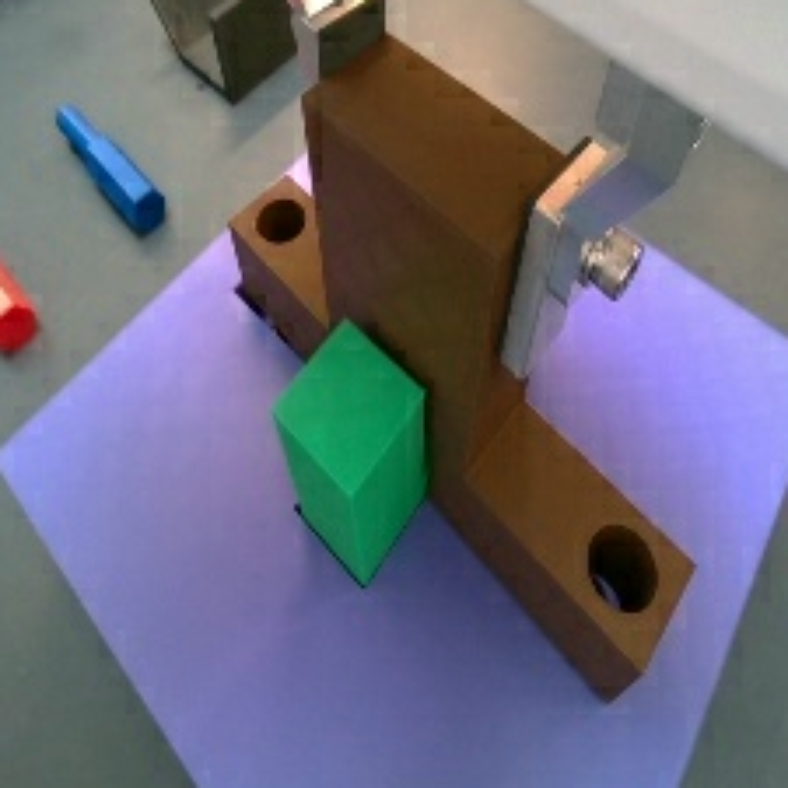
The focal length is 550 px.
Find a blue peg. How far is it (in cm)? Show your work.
Position in the image: (106, 162)
Endpoints: (93, 181), (124, 153)
Apparent span = sqrt((124 - 93)^2 + (181 - 153)^2) = 42 px
Physical span ≈ 2.5 cm
Distance from the camera = focal length * physical span / apparent span = 550 * 2.5 / 42 = 32.7 cm
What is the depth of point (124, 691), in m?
0.218
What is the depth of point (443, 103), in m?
0.138
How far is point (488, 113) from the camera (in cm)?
13.6
